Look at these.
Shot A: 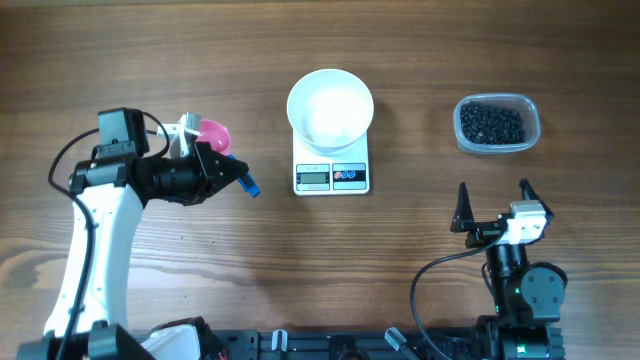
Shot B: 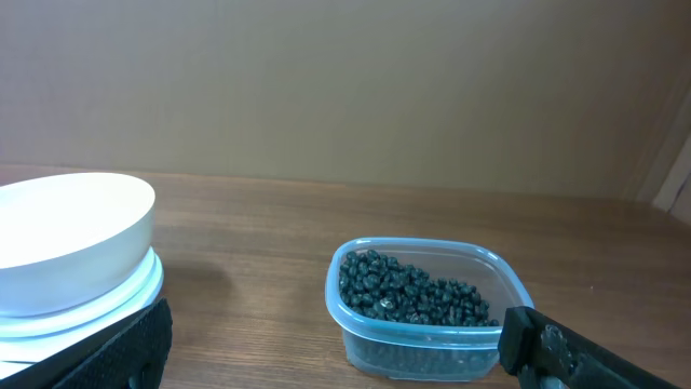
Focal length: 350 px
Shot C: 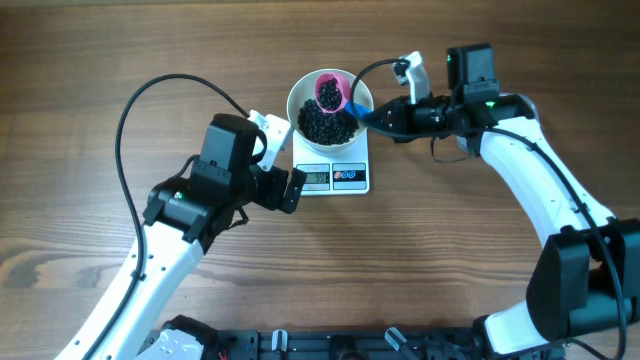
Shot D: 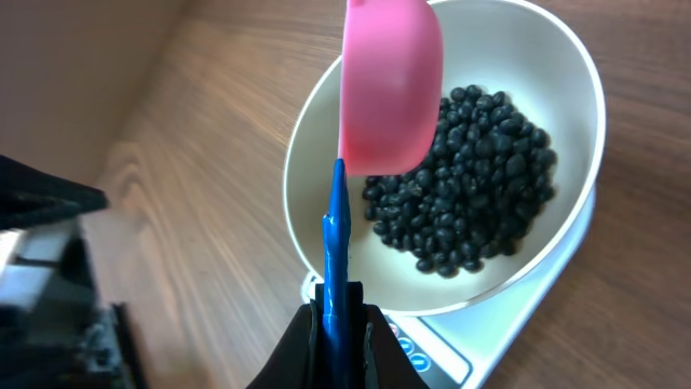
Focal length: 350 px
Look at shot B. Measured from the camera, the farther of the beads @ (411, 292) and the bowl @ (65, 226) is the bowl.
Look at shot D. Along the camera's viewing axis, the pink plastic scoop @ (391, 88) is 11.5 centimetres out.
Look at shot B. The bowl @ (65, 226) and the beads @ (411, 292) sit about 35.9 centimetres from each other.
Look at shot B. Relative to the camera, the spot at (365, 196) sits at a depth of 59.4 centimetres.
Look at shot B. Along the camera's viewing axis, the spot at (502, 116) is 58.3 centimetres out.
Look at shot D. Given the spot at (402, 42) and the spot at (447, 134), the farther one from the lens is the spot at (447, 134).
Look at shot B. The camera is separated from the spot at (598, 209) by 59.4 centimetres.
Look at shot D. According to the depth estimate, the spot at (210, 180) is 48.3 centimetres from the camera.
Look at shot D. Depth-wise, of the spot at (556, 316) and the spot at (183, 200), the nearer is the spot at (556, 316).
